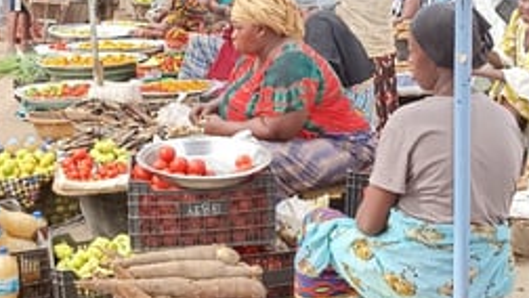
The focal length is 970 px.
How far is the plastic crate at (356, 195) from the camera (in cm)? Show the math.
Opposite edges: (364, 173), (347, 216)
True size ≈ 24.6 cm
Size in pixels = √((364 - 347)² + (216 - 173)²) = 46 px
Distance = focal length · true size / size in pixels = 970 · 24.6 / 46 = 518.7 cm
